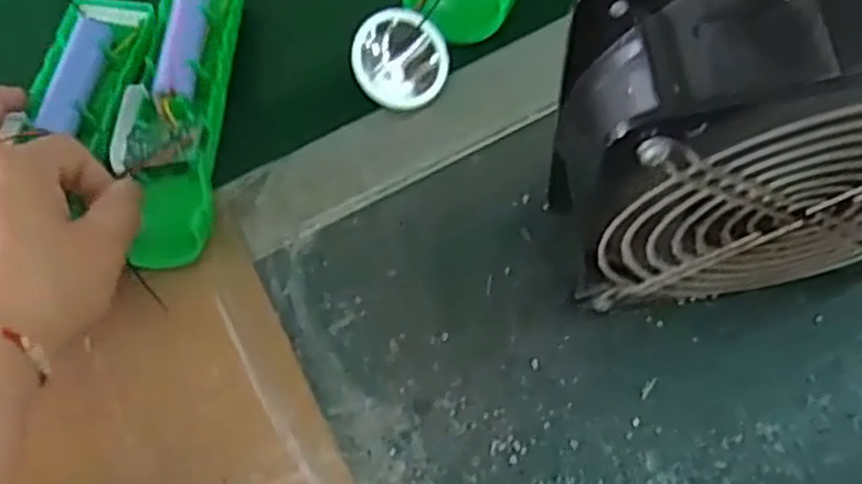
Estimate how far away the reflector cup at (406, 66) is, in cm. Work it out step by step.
Edge pixels: (399, 7), (399, 112)
Real size ~ 4.8 cm
Size in pixels = 112 - 7 = 105 px
Focal length ~ 830 px
Distance from the camera = focal length * real size / size in pixels = 830 * 4.8 / 105 = 37.9 cm
